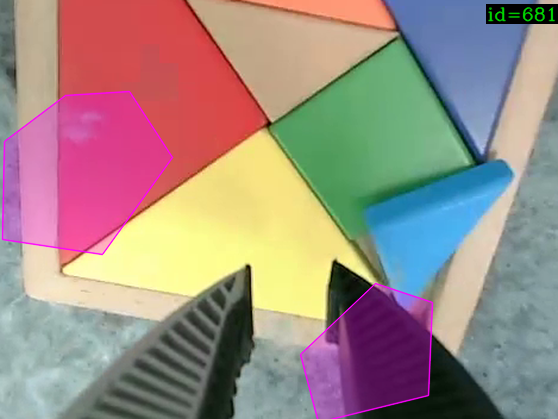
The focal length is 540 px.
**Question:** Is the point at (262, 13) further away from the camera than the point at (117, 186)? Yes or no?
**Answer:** No

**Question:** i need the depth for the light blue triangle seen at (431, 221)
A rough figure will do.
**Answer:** 12 cm

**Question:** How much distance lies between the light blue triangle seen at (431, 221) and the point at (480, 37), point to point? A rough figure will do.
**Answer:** 4 cm

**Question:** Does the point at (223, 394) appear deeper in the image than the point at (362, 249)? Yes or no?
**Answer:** No

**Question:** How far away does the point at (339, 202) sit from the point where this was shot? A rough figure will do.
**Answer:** 13 cm

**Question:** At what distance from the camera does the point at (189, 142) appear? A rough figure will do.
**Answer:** 13 cm

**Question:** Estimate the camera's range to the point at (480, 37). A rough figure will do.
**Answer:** 11 cm

